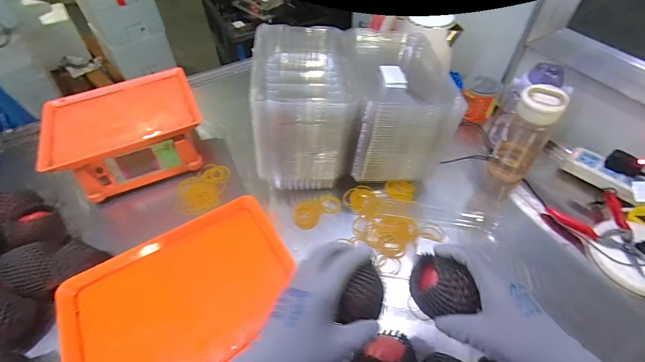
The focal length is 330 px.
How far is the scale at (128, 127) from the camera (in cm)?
74.3
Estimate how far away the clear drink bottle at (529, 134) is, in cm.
63.7
